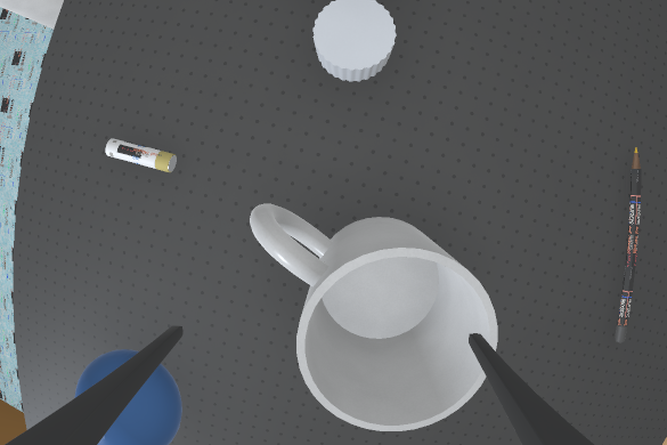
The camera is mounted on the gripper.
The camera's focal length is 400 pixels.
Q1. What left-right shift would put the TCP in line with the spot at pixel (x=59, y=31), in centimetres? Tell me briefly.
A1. Close to 18.3 centimetres to the left.

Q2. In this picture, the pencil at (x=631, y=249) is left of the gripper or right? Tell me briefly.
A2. The answer is right.

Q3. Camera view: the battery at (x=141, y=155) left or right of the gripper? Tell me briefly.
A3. From what I can see, left.

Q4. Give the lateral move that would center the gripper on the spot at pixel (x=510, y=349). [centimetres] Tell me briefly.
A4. Around 10.7 centimetres to the right.

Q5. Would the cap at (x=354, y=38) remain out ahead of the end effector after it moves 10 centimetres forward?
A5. no

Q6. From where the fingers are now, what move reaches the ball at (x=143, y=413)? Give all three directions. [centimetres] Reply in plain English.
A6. Should be 10.0 centimetres to the left, 6.4 centimetres down and 3.1 centimetres forward.

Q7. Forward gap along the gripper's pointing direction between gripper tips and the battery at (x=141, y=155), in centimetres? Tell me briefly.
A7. Roughly 8.0 centimetres.

